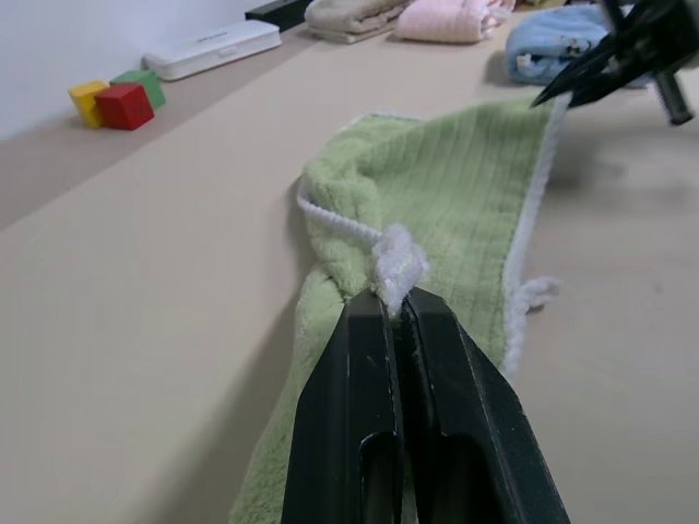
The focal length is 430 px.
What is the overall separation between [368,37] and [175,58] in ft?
0.950

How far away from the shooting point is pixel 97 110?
19.28 inches

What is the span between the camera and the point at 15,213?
373 mm

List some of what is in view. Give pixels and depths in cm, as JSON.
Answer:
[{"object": "white hem", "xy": [398, 262], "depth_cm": 9.0}]

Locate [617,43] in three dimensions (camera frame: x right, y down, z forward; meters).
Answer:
(0.177, -0.146, 0.280)

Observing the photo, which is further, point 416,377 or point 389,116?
point 389,116

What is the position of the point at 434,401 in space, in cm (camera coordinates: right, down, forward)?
(1.2, 1.9, 6.0)

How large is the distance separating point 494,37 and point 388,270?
65.1cm

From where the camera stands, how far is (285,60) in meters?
0.624

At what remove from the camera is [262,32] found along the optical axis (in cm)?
66.0

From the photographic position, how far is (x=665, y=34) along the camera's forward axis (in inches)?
10.17

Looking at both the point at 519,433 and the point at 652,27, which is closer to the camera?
the point at 519,433

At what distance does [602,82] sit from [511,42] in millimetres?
225

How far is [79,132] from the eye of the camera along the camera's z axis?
497mm

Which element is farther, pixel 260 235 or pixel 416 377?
pixel 260 235

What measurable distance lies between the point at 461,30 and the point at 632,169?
375mm

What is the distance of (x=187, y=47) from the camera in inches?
24.58

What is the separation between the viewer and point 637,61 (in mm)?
275
